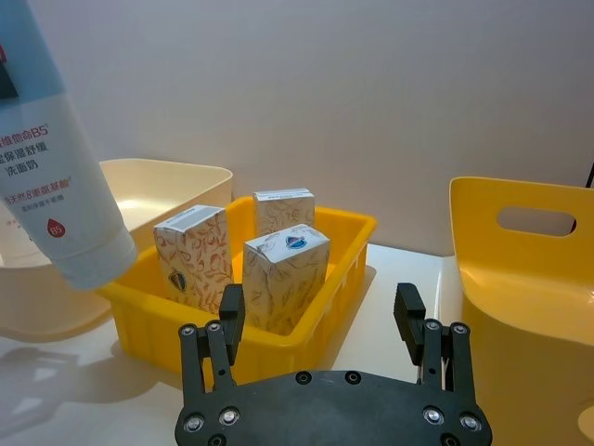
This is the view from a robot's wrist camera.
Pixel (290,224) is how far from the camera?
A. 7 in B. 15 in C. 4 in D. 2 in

B.

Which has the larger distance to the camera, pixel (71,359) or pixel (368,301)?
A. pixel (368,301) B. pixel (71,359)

A.

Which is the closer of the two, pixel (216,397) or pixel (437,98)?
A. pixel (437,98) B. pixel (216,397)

B.

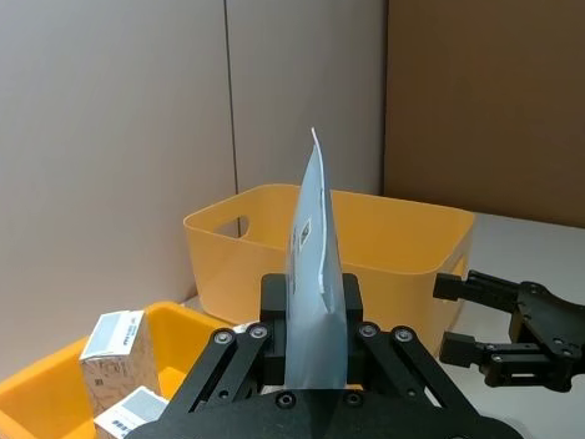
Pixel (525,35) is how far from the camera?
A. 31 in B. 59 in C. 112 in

A.

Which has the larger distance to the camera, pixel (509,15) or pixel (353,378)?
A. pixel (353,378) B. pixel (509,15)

B.

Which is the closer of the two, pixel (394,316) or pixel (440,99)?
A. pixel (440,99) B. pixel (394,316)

B.

